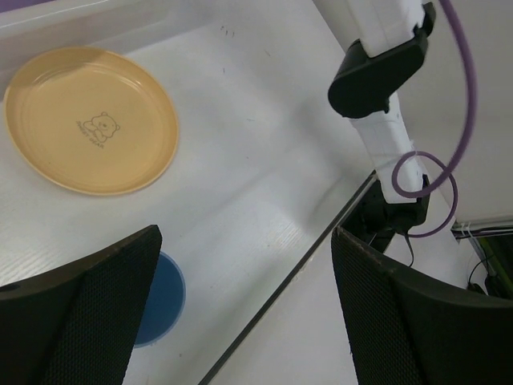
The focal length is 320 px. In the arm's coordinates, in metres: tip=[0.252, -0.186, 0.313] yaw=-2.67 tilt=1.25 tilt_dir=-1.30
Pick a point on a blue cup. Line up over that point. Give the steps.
Blue cup: at (166, 297)
Spot straight below the gripper: (128, 271)
Offset right in the image ≈ 0.022 m
Offset up in the image ≈ -0.030 m
Image right, in the arm's axes = (cos(yaw), sin(yaw)) = (cos(-2.67), sin(-2.67)) = (-0.891, -0.454)
Image up, in the arm's axes = (-sin(yaw), cos(yaw)) = (0.454, -0.891)
Move = offset right × image right + offset up × image up = 0.022 × (-0.891, -0.454) + (-0.030) × (0.454, -0.891) = (-0.033, 0.017) m
Target = tip + move = (0.252, -0.186) + (-0.033, 0.017) = (0.219, -0.169) m
Distance to move = √((-0.033)² + 0.017²) = 0.037 m
Lined up to begin with (within 0.02 m)? 0.037 ≥ 0.02, so no
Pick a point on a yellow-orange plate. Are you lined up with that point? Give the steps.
Yellow-orange plate: at (91, 120)
Spot straight below the gripper: (128, 271)
Offset right in the image ≈ -0.071 m
Offset up in the image ≈ 0.187 m
Image right, in the arm's axes = (cos(yaw), sin(yaw)) = (cos(-2.67), sin(-2.67)) = (-0.891, -0.454)
Image up, in the arm's axes = (-sin(yaw), cos(yaw)) = (0.454, -0.891)
Move = offset right × image right + offset up × image up = -0.071 × (-0.891, -0.454) + 0.187 × (0.454, -0.891) = (0.148, -0.134) m
Target = tip + move = (0.252, -0.186) + (0.148, -0.134) = (0.400, -0.320) m
Distance to move = √(0.148² + (-0.134)²) = 0.200 m
Lined up (within 0.02 m)? 0.200 ≥ 0.02, so no
